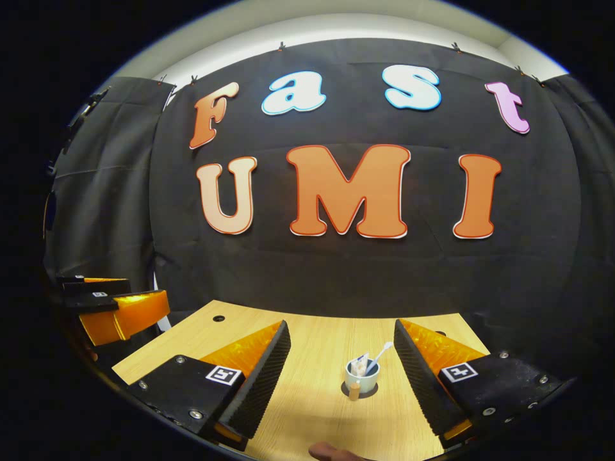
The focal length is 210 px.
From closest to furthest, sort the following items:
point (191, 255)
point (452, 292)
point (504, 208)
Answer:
point (504, 208) < point (452, 292) < point (191, 255)

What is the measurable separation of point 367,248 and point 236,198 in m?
0.500

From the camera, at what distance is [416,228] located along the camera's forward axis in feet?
1.834

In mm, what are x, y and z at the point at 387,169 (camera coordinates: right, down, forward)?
(229, -204, 541)

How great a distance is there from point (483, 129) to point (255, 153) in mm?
789

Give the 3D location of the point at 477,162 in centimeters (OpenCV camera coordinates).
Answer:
(51.7, -25.3, 44.0)

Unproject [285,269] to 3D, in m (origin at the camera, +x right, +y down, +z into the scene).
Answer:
(-0.082, 0.158, 0.726)

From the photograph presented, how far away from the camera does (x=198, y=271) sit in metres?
0.854

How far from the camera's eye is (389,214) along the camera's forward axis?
1.881 feet

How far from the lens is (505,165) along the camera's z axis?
402 millimetres

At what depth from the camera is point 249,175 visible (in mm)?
678

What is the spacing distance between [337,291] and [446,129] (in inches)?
28.57

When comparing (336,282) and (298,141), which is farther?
(336,282)

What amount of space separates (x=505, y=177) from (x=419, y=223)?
38.0 centimetres

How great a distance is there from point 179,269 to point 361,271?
83.2 cm

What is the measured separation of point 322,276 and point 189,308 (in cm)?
72.9

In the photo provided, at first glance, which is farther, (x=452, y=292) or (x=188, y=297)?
(x=188, y=297)

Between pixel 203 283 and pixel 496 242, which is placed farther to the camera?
pixel 203 283

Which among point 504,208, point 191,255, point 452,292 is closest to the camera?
point 504,208

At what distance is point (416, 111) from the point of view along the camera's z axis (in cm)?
46.7

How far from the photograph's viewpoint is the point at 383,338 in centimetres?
55.3

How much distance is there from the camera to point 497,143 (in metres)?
0.393

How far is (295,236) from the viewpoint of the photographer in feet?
2.237
